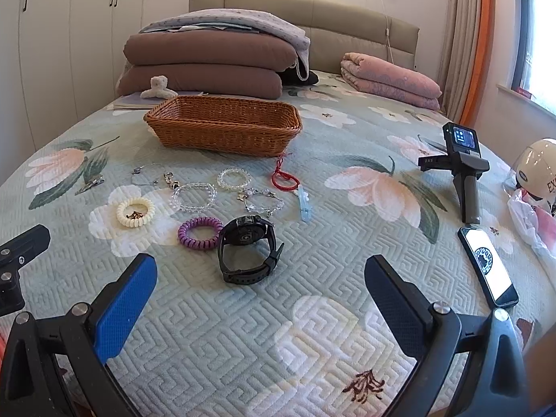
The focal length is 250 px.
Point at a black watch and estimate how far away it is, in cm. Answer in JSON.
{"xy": [244, 230], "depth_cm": 24.7}
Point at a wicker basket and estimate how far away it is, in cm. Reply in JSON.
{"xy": [231, 125], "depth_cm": 39.3}
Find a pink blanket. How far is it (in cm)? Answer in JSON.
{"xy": [364, 67], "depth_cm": 120.8}
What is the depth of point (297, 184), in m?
0.374
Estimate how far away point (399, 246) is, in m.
0.283
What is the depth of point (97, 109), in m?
1.407
